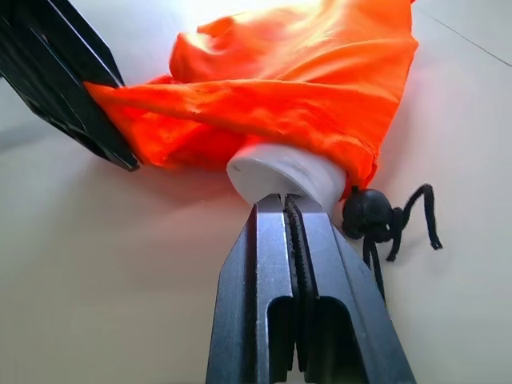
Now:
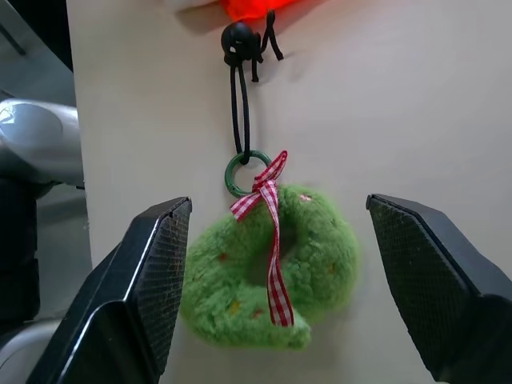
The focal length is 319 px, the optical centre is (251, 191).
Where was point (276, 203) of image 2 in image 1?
out of view
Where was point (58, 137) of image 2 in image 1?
out of view
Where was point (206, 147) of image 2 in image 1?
out of view
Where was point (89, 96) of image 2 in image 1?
out of view
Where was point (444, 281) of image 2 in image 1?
on the gripper
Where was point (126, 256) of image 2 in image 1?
on the gripper
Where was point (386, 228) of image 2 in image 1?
on the gripper
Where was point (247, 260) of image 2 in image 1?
out of view
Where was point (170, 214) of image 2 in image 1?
on the gripper
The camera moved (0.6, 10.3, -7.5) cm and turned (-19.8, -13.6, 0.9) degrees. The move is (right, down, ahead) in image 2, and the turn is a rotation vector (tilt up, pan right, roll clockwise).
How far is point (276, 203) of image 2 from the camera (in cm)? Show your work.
Same point in image 1: out of view, so can't triangulate
Depth ≈ 12.2 cm
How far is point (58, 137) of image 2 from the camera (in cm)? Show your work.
Same point in image 1: out of view, so can't triangulate
Depth ≈ 34.1 cm
